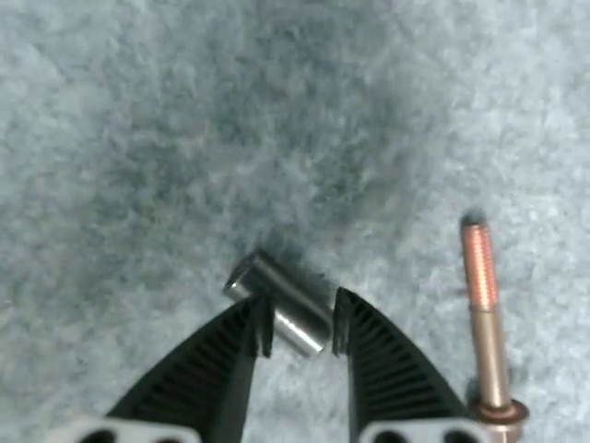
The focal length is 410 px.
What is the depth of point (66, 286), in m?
0.123
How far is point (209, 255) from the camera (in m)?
0.128
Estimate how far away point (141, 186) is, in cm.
12.3
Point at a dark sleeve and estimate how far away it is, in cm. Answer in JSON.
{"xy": [277, 297], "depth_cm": 12.3}
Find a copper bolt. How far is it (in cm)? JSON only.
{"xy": [486, 318], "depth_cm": 14.1}
